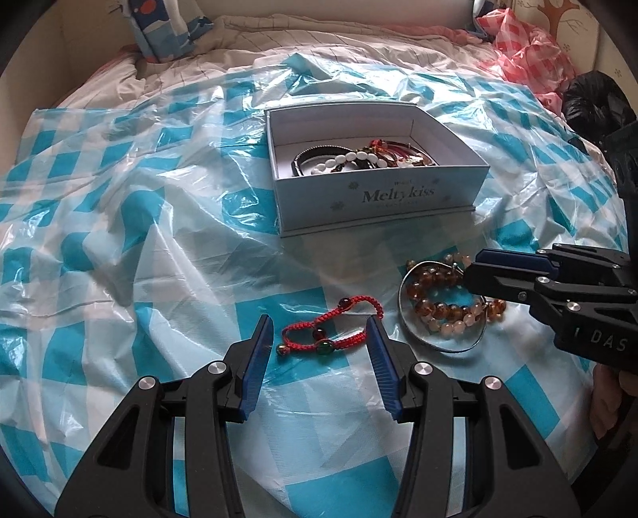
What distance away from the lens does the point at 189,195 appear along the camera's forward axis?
0.571 ft

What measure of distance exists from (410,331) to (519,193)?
216mm

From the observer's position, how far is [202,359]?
115 millimetres

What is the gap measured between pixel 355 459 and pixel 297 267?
120mm

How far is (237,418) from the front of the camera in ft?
0.209

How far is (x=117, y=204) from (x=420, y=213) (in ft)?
0.920

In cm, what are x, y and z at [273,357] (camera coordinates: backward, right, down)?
(-13.1, -2.5, 5.6)

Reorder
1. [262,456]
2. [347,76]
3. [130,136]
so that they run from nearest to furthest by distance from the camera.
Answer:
[262,456]
[130,136]
[347,76]

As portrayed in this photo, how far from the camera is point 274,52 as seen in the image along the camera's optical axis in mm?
459

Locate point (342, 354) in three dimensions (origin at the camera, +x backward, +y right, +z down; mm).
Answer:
(-132, 14, 53)

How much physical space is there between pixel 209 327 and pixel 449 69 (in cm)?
88.6

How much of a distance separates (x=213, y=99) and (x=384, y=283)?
0.431 metres

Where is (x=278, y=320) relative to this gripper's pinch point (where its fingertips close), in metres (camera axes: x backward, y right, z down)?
(-0.013, -0.023, 0.002)

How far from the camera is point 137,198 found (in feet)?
0.545

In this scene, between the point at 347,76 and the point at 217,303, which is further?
the point at 347,76

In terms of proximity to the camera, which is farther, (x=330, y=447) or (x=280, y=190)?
(x=280, y=190)

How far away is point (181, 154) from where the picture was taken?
0.253 meters

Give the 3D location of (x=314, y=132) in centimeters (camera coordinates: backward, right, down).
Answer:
(-25.1, -0.3, -14.3)

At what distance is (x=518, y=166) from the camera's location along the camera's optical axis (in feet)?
0.681

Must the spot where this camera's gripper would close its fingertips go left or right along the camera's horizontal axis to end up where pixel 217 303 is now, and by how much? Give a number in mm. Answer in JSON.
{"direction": "left", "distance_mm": 62}

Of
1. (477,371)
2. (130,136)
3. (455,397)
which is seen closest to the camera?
(455,397)

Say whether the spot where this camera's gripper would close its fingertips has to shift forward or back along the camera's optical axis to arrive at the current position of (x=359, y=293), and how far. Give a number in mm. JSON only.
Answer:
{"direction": "forward", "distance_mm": 24}

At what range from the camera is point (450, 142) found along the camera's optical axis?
0.660ft

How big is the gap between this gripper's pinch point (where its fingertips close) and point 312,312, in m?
0.017

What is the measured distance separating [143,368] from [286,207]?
0.499ft

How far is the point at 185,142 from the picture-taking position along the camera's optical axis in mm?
274

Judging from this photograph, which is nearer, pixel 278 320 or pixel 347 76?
pixel 278 320
